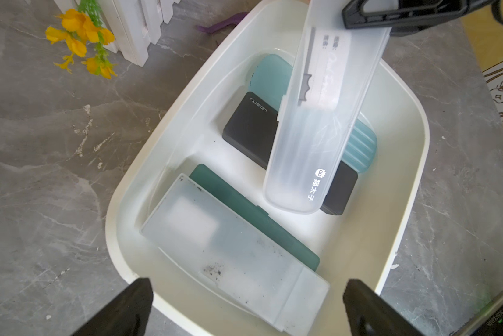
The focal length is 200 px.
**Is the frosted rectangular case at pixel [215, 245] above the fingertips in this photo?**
Yes.

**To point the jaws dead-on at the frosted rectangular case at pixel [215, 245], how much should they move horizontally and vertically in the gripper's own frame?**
Left 3.0 centimeters, down 7.1 centimeters.

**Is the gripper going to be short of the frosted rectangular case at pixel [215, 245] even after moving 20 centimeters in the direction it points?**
No.

